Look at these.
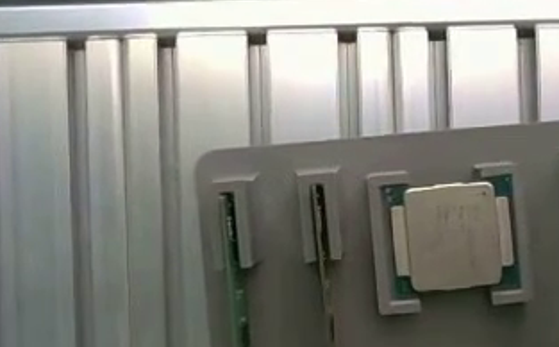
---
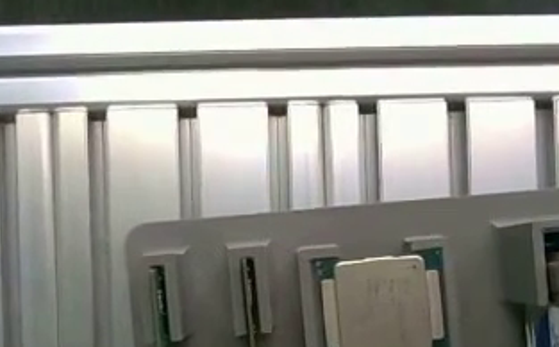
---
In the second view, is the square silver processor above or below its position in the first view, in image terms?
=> below
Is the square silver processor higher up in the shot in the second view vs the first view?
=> no
